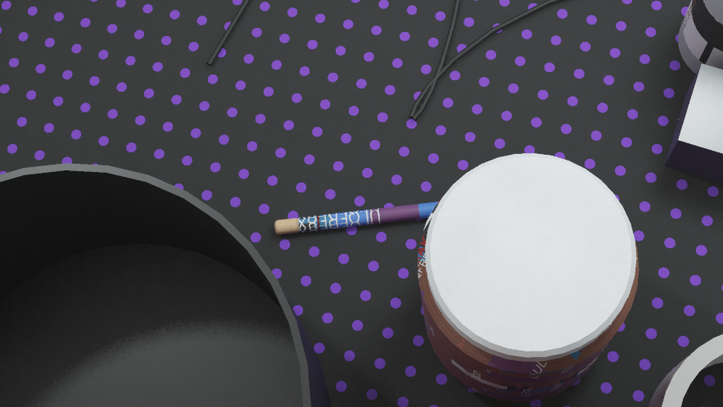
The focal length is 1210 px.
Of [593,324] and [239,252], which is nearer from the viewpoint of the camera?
[593,324]

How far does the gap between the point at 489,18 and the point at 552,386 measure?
20.0cm

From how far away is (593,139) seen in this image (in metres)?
0.595

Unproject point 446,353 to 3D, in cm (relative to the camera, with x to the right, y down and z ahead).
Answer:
(3.6, 6.4, 51.6)

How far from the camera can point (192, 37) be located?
2.056ft

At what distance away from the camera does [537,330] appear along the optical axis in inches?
17.75

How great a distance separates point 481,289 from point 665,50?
8.36 inches

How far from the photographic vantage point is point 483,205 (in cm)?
46.5

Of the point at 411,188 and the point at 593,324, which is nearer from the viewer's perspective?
the point at 593,324

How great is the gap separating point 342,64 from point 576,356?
0.219 metres

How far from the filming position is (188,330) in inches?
22.86

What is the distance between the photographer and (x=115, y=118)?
618 mm

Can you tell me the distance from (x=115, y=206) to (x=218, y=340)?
8.7cm

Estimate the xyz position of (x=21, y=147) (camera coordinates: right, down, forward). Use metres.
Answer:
(-0.173, -0.028, 0.617)

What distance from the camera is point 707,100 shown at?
555 mm

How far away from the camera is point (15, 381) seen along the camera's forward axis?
0.580 m
